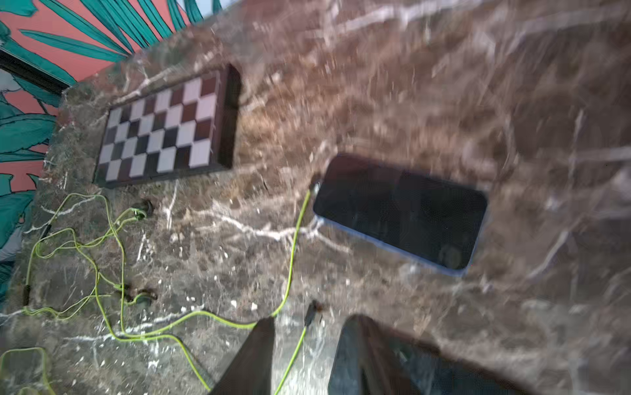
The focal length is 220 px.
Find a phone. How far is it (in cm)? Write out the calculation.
Position in the image: (417, 214)
Edge pixels: (386, 247), (412, 171)
Apparent size = √((412 - 386)² + (247 - 171)²) = 80 px
Real size ≈ 7.0 cm
Distance from the camera = focal length × real size / apparent size = 220 × 7.0 / 80 = 19.2 cm
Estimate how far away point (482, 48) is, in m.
0.212
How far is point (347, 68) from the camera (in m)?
0.266
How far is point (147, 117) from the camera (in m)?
0.358
